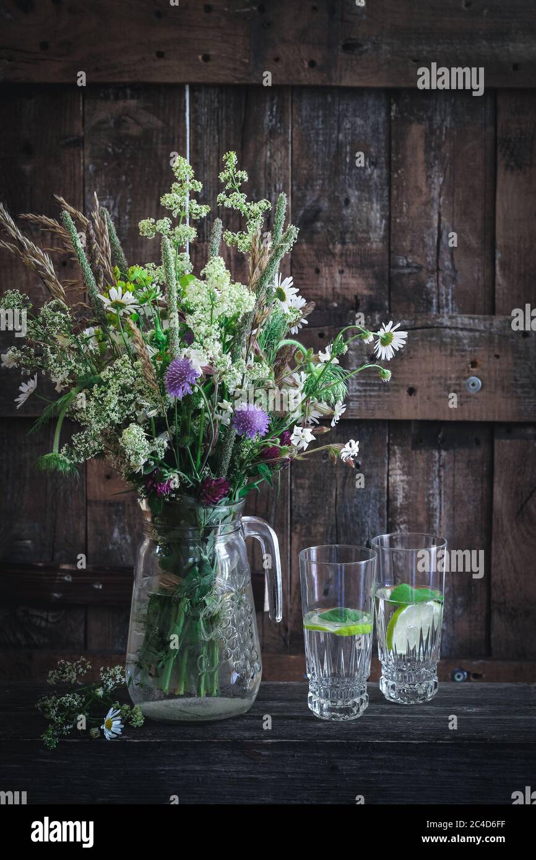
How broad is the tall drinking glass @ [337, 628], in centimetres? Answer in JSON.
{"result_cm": 5.7}
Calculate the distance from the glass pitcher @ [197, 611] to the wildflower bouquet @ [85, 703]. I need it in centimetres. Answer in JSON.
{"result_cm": 14.8}
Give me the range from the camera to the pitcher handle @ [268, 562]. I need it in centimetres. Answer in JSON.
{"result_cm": 107.6}
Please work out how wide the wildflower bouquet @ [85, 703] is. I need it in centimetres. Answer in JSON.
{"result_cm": 9.0}
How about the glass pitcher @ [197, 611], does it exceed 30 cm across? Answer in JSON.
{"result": false}
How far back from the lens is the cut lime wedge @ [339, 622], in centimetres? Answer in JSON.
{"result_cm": 101.6}
